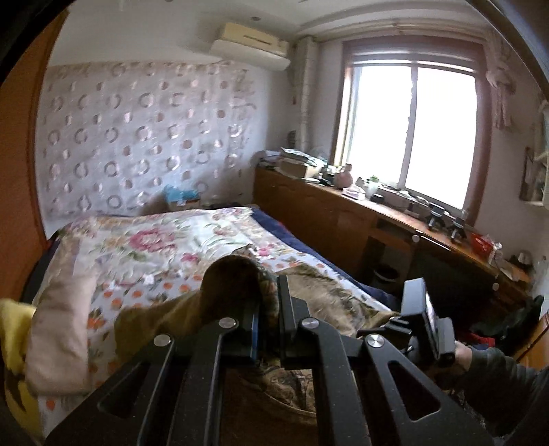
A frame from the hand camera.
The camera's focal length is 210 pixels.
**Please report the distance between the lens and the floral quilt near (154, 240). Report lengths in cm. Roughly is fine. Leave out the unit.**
101

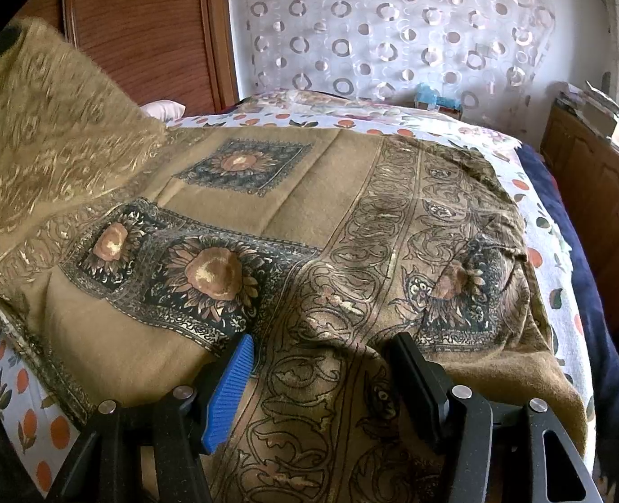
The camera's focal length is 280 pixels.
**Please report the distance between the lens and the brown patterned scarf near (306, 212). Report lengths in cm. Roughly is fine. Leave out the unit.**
20

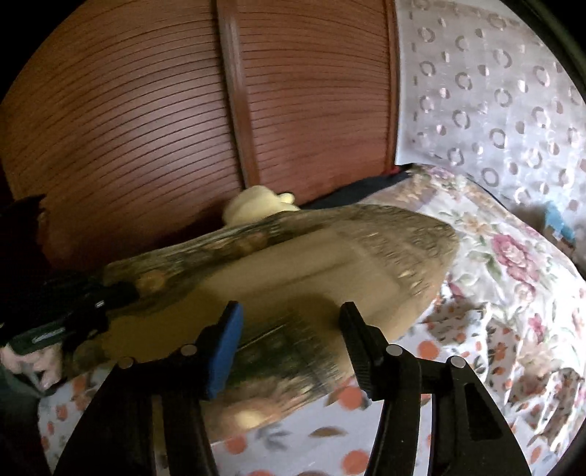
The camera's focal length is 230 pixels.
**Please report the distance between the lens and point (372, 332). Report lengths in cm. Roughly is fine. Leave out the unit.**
9

